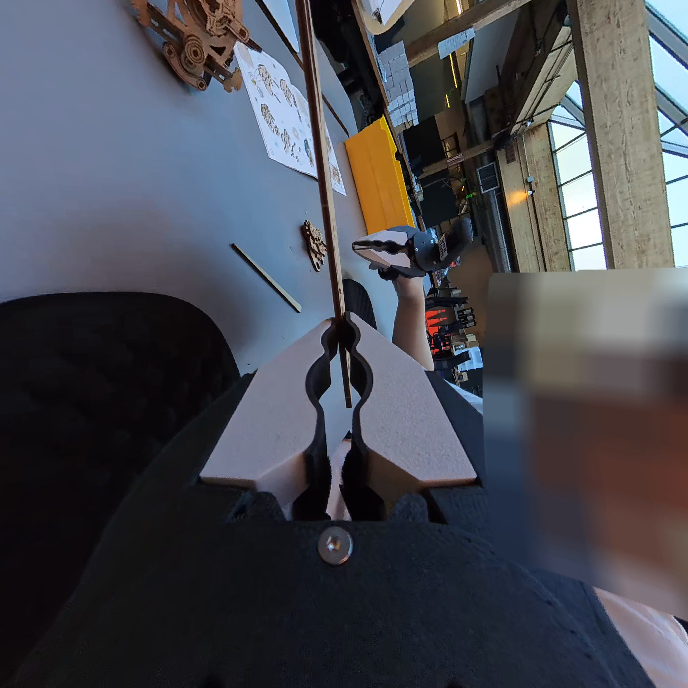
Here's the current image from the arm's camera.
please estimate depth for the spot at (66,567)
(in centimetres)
It's 9.9 centimetres away.
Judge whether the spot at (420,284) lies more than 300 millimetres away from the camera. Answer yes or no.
yes
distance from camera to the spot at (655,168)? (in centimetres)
About 334.9 centimetres.
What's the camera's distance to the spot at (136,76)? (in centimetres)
Roughly 18.7 centimetres.
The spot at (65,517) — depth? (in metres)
About 0.101 metres from the camera.
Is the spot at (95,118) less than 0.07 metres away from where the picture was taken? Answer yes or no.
no
